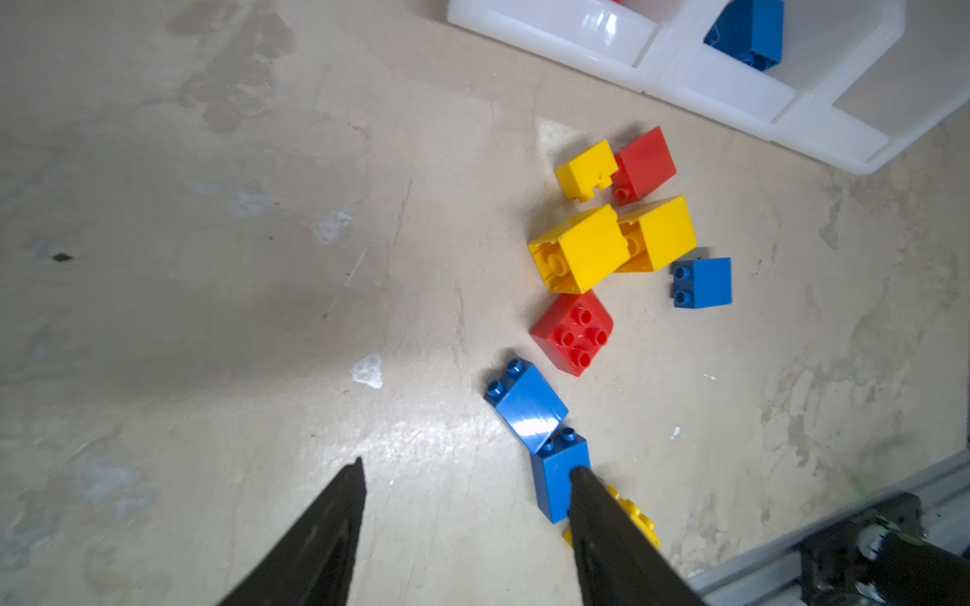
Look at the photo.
In the photo, the red lego at pixel [571, 333] is found to the right of the gripper.
Compared with the fingertips, the blue brick at pixel [564, 453] sits off to the side by 0.059 metres to the right.
Lining my fingers up with the blue lego at pixel [523, 398] takes a sideways move of 0.033 metres to the right.
Measured along the approach axis, the fingertips are short of the red lego at pixel [571, 333] by 0.099 metres.
Looking down the gripper's axis, the fingertips are behind the blue lego at pixel [523, 398] by 0.082 metres.
